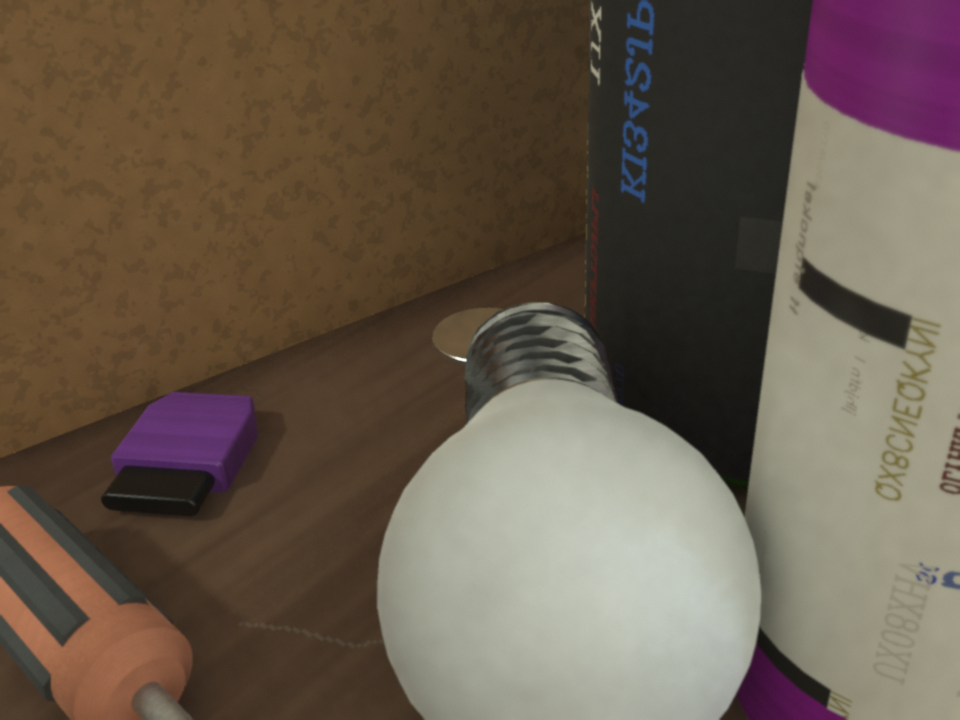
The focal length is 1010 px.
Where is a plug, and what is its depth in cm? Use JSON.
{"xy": [181, 453], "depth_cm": 19.4}
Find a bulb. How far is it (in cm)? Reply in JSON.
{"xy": [564, 549], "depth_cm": 11.3}
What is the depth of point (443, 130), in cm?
24.1
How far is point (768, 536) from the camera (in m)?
0.130
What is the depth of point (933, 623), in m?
0.115
